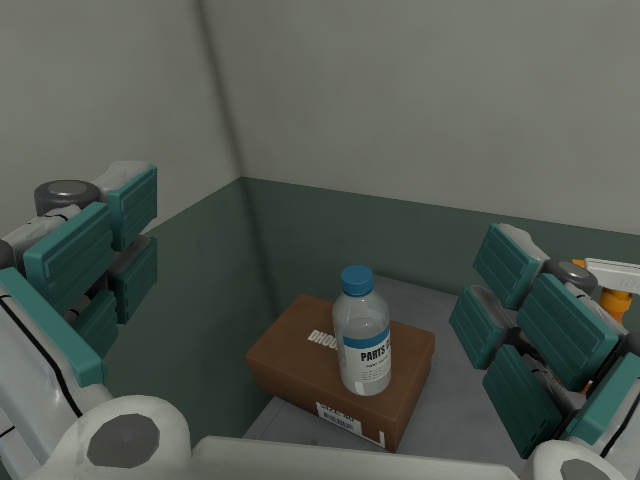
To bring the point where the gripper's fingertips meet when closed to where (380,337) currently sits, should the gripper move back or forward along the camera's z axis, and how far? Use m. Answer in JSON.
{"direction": "forward", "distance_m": 0.330}

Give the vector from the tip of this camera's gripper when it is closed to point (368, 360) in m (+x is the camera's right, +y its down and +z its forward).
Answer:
(0.062, 0.148, 0.343)

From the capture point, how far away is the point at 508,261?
13.1 centimetres

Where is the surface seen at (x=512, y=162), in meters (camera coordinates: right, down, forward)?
(0.304, -0.123, 0.615)

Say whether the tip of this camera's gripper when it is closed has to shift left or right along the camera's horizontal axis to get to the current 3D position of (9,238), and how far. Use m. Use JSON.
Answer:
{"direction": "left", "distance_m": 0.065}

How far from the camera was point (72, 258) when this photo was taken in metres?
0.088

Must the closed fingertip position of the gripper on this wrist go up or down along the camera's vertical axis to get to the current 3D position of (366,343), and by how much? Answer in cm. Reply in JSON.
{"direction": "down", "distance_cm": 12.2}

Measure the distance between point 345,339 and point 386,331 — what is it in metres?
0.053

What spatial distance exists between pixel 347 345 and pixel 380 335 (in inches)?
1.70

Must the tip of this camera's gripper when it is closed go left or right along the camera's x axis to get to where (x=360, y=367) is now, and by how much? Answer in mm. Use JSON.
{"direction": "right", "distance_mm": 52}

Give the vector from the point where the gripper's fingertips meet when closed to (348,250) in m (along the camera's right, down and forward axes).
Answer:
(0.067, 0.020, 0.756)

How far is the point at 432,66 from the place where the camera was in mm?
605

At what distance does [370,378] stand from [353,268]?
15.4 cm

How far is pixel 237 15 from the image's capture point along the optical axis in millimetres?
744

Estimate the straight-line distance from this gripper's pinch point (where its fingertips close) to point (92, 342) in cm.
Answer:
7.9

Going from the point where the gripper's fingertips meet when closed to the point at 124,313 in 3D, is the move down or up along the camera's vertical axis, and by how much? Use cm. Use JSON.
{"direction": "down", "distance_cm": 1.9}

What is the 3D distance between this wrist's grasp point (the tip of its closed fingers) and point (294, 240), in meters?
0.843

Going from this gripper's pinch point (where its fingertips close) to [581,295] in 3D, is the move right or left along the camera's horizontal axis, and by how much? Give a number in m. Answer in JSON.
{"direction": "right", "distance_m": 0.071}

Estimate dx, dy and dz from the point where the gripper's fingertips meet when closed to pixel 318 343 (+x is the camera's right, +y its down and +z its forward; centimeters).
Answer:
(-0.2, 16.2, 47.8)

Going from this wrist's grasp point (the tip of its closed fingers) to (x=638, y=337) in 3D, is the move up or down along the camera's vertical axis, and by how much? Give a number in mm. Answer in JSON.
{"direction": "down", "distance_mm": 18}
